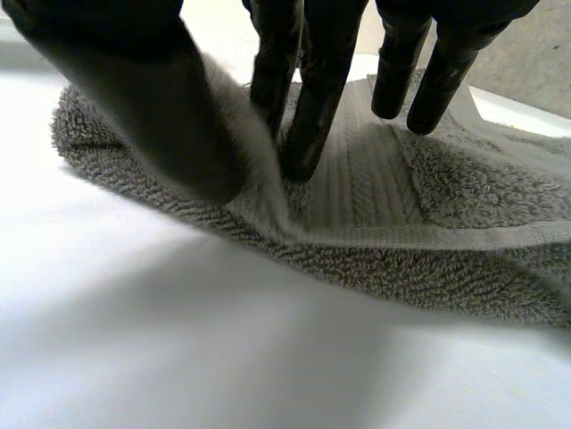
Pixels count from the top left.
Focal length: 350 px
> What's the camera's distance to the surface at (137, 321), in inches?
Approx. 5.3 inches
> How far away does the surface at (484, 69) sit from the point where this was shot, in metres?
Approx. 0.708 metres
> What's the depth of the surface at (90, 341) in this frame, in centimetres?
Approx. 12.8 centimetres
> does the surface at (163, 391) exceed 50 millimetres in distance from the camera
Yes
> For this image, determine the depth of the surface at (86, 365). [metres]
Approx. 0.122 metres
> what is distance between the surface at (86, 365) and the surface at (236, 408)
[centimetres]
Approx. 5.5 centimetres
